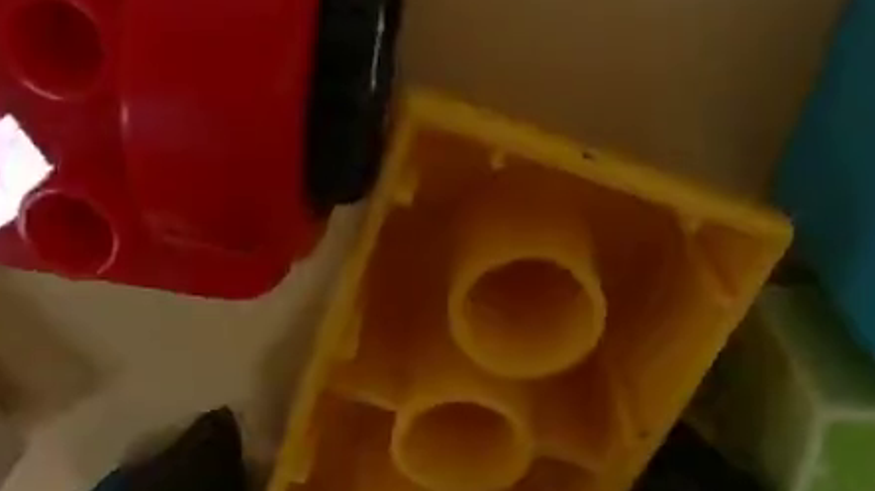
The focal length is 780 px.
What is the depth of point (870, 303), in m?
0.066
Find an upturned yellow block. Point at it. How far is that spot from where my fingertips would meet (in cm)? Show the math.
Where the fingertips would meet: pixel (434, 446), depth ~ 9.5 cm
Upturned yellow block: pixel (464, 444), depth ~ 8.1 cm
Forward = object depth - fingertip depth = 8.1 - 9.5 = -1.4 cm
Right of the fingertips ~ 0.3 cm
Down from the fingertips ~ -0.5 cm
Total distance = sqrt(forward**2 + right**2 + down**2) = sqrt((-1.4)**2 + 0.3**2 + (-0.5)**2) = 1.5 cm
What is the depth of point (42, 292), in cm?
9.9
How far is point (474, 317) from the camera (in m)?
0.075
